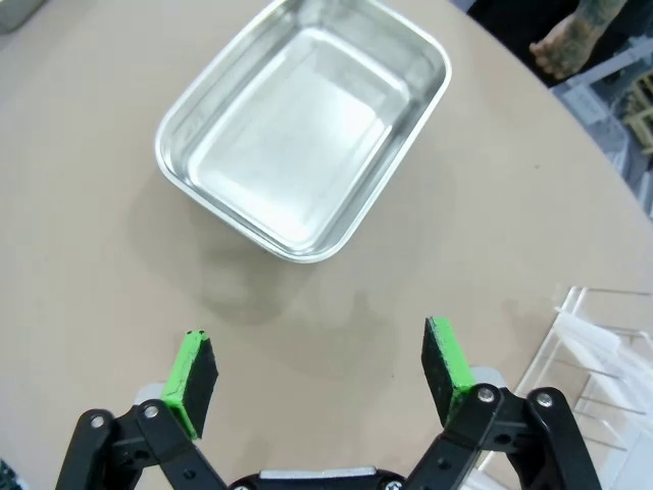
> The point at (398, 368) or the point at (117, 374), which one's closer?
Looks like the point at (117, 374).
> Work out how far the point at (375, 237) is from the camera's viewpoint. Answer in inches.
Approximately 10.4 inches.
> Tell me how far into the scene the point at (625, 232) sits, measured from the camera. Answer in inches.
The depth is 13.1 inches.
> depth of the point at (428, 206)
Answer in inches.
Maybe 10.8 inches.
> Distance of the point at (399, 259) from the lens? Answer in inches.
The camera is 10.5 inches from the point at (399, 259).
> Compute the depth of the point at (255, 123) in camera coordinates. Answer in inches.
Somewhere near 10.0 inches.
